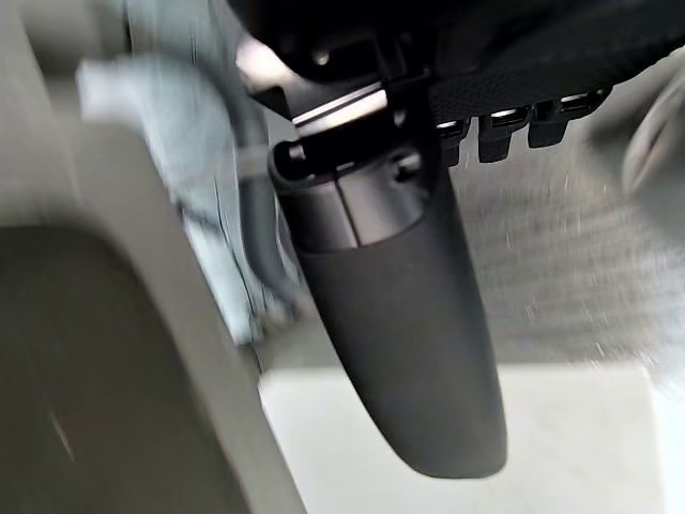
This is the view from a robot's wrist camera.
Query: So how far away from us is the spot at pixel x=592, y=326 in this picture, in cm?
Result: 60.5
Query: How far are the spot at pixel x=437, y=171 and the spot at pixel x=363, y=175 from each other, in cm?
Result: 1.2
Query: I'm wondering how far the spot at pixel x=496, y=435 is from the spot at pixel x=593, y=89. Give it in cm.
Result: 8.1
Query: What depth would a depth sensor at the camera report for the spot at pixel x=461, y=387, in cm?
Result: 6.9
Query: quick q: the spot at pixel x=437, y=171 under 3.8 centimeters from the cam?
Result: no
